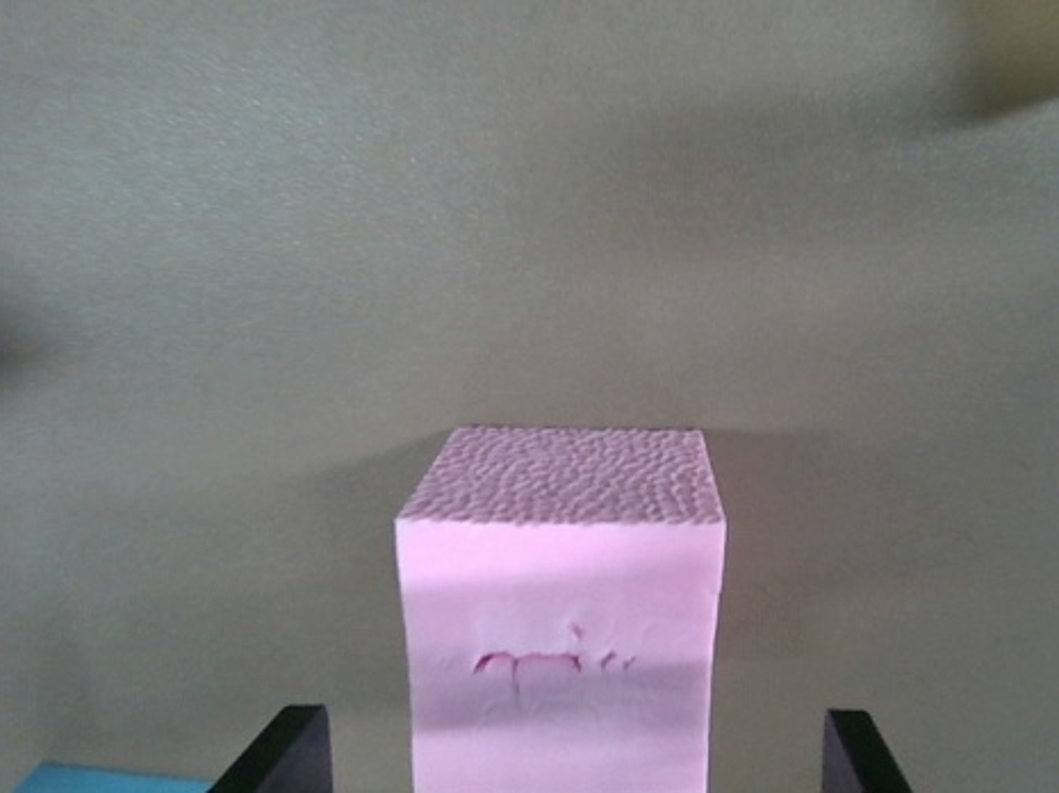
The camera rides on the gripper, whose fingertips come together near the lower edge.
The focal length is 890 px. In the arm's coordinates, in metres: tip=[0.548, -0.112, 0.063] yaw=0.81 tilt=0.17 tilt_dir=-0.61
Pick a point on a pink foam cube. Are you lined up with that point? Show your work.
Pink foam cube: pixel (561, 611)
Spot straight below the gripper: (577, 728)
Gap right in the picture ≈ -0.002 m
Gap up in the picture ≈ 0.026 m
Picture right, in the arm's axes = (cos(yaw), sin(yaw)) = (cos(0.81), sin(0.81)) = (0.689, 0.724)
Picture up, in the arm's axes = (-sin(yaw), cos(yaw)) = (-0.724, 0.689)
Move = gap right × picture right + gap up × picture up = -0.002 × (0.689, 0.724) + 0.026 × (-0.724, 0.689) = (-0.020, 0.016) m
Target = tip + move = (0.548, -0.112) + (-0.020, 0.016) = (0.528, -0.096) m
Length of the move = √((-0.020)² + 0.016²) = 0.026 m
Lined up (within 0.02 m)? 0.026 ≥ 0.02, so no
